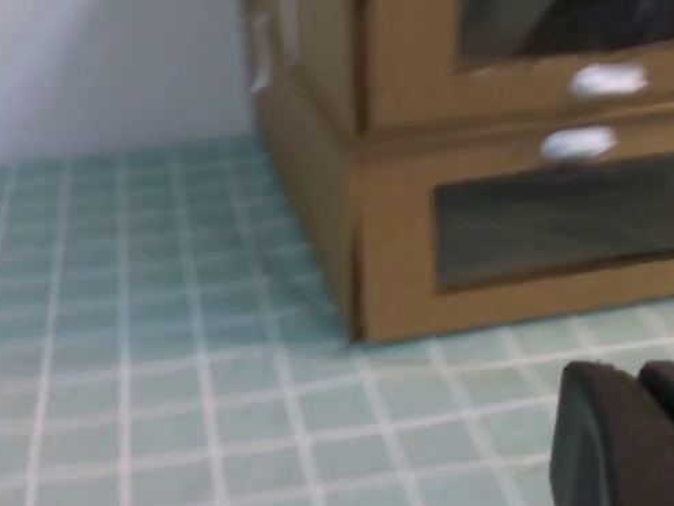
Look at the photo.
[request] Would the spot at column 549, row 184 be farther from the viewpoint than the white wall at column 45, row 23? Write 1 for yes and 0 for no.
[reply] 0
